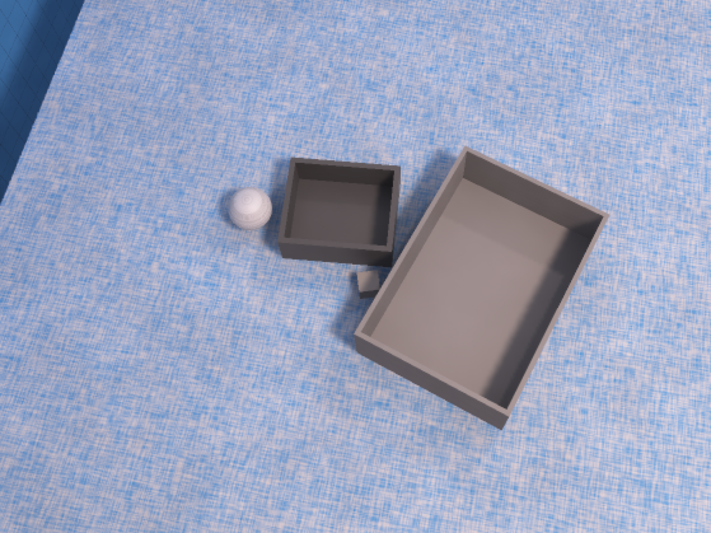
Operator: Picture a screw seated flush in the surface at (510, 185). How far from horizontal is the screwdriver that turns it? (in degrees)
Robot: 0 deg
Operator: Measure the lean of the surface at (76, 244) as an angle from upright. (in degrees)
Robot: 90 deg
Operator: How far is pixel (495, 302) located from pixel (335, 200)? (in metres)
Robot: 0.178 meters
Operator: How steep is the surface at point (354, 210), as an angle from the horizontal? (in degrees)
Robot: 0 deg
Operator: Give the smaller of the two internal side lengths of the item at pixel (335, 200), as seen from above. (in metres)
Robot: 0.075 meters
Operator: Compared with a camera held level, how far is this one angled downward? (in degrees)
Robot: 69 deg
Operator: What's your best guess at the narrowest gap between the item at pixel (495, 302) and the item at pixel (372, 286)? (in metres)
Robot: 0.007 meters
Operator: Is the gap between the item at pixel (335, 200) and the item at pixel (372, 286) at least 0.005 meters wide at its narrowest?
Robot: yes
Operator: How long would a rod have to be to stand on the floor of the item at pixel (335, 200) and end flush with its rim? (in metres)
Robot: 0.033 meters
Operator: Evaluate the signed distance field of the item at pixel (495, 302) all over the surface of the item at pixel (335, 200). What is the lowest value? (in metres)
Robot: 0.011 meters
